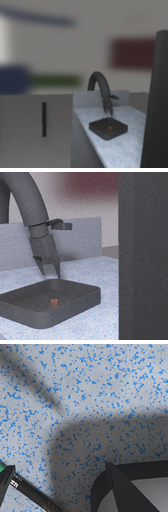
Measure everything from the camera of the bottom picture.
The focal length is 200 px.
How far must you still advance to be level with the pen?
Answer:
Approximately 15 millimeters
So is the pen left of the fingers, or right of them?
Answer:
Left
